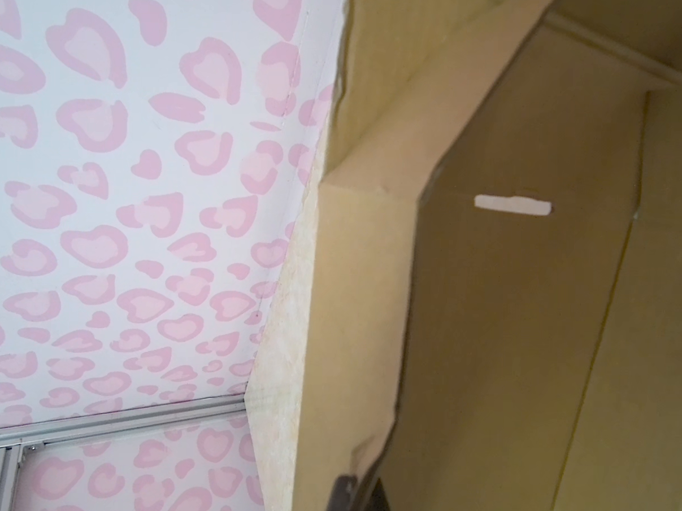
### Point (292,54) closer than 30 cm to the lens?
nope

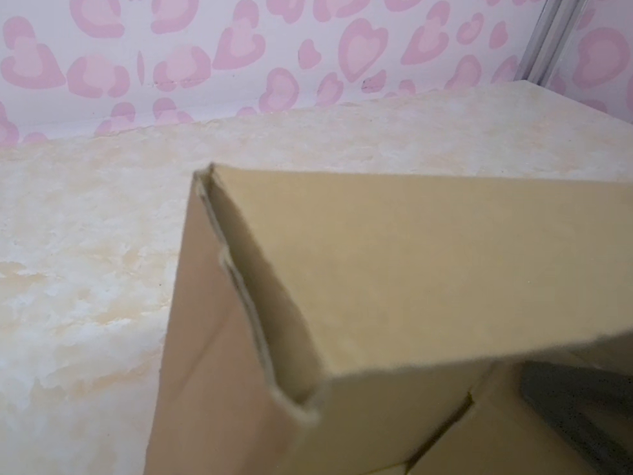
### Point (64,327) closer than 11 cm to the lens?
nope

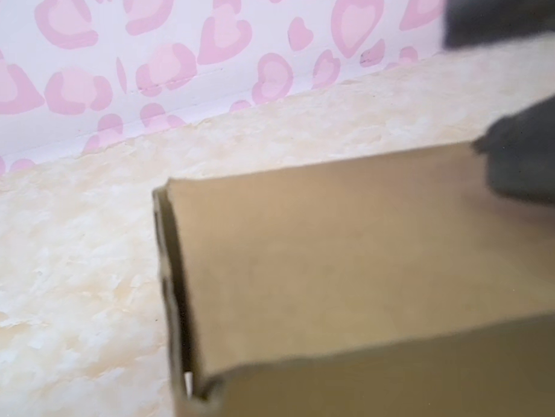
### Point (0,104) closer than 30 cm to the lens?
nope

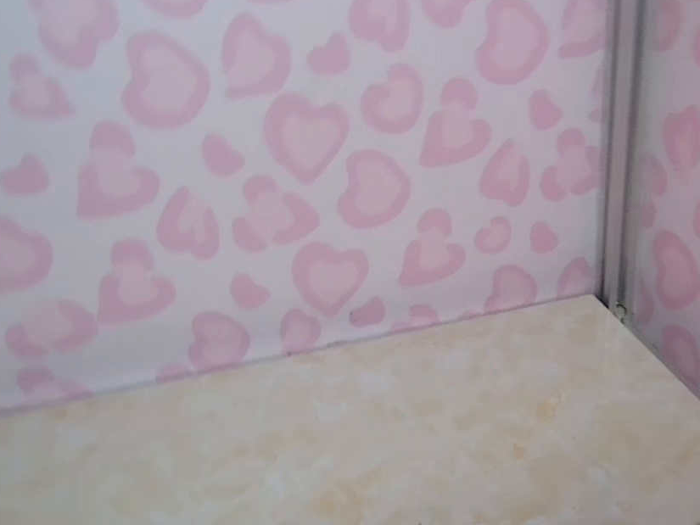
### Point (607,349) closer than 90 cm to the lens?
yep

